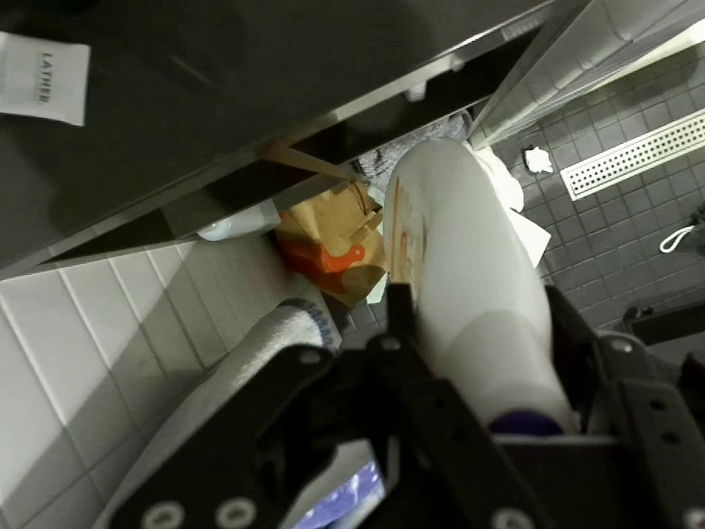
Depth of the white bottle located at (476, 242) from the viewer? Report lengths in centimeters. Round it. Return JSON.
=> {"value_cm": 16}
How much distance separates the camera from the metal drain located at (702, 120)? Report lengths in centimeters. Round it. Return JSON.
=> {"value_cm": 114}
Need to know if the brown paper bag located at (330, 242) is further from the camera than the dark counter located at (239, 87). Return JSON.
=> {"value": true}
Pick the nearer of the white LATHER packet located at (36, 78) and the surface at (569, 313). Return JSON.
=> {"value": "surface at (569, 313)"}
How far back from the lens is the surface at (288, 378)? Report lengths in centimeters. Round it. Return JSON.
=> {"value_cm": 11}
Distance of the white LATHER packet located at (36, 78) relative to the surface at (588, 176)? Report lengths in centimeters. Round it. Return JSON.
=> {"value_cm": 113}
